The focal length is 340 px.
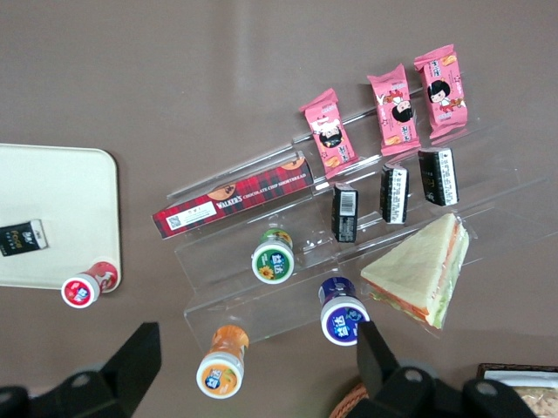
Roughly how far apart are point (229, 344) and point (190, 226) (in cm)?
17.4

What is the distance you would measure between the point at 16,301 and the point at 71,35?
0.51 metres

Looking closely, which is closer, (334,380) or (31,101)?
(31,101)

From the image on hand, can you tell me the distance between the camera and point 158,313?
641 mm

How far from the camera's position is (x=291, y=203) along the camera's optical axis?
0.57 meters

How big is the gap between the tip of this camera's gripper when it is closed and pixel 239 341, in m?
0.33

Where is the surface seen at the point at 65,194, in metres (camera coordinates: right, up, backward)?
(-0.390, 0.027, -0.599)

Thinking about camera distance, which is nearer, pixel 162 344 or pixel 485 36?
pixel 485 36

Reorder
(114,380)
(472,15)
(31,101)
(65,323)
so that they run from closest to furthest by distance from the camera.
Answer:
(114,380), (472,15), (31,101), (65,323)

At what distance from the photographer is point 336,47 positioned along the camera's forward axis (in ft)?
1.77

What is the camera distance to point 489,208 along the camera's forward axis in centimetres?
58.0

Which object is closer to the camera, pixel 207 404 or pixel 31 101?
pixel 31 101

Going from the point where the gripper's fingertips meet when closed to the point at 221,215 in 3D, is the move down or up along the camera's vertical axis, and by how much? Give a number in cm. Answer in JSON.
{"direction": "up", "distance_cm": 4.5}

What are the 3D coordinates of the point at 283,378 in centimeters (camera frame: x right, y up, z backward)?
(0.2, -33.3, -65.7)

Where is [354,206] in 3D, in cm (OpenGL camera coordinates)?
(9.5, 0.4, -44.6)

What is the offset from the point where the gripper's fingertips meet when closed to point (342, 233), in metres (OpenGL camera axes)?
(0.090, 0.020, -0.299)

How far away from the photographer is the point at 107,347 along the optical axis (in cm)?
65.8

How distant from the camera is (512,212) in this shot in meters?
0.58

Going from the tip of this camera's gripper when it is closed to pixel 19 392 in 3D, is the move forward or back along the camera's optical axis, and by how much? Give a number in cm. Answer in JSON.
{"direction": "back", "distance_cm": 6.2}

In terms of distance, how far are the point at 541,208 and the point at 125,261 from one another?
2.456 feet

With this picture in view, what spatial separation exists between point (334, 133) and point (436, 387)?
43.8 centimetres

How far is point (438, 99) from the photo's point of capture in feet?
1.59

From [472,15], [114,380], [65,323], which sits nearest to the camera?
[114,380]

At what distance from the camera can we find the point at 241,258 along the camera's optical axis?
23.30 inches

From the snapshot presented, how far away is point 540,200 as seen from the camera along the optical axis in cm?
57.4

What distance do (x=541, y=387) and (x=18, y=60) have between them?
1065mm

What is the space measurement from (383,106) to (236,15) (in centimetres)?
27.7
